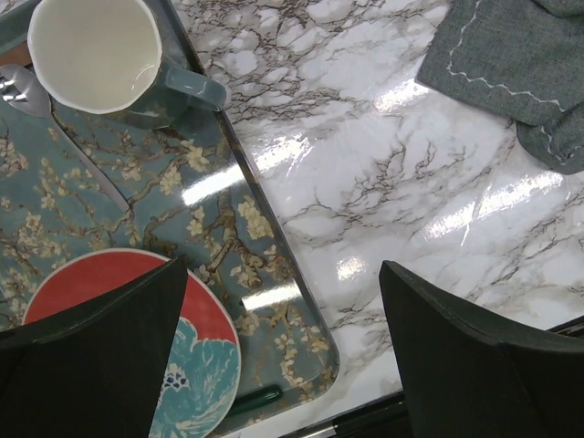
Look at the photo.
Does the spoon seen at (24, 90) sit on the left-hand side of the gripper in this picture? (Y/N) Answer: Y.
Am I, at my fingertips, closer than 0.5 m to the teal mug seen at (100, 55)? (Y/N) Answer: Y.
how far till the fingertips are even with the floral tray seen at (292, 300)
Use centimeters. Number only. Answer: 8.8
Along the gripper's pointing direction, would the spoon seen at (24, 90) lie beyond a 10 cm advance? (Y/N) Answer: Y.
